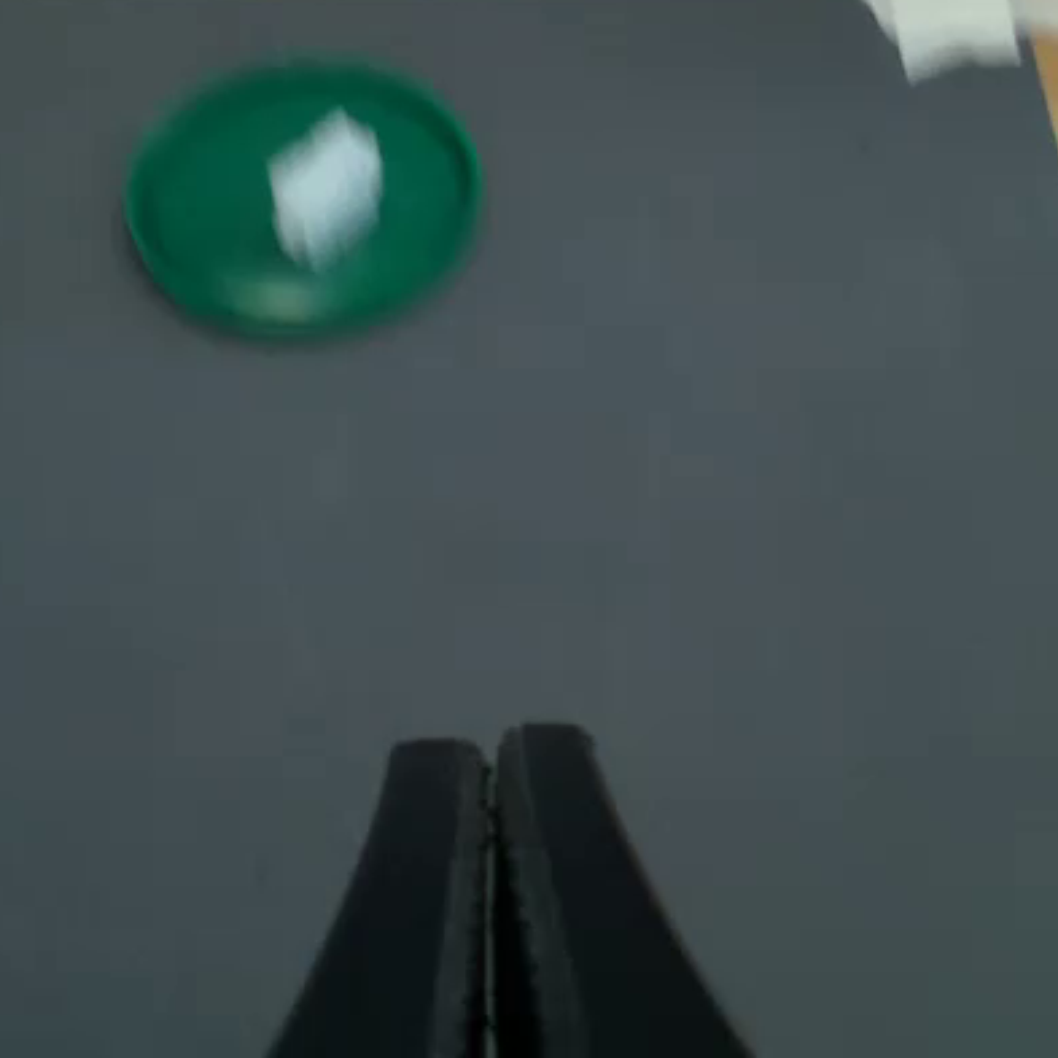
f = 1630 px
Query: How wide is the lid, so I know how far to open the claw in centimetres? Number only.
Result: 8.9
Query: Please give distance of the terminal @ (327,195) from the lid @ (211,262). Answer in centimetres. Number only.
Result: 3.5
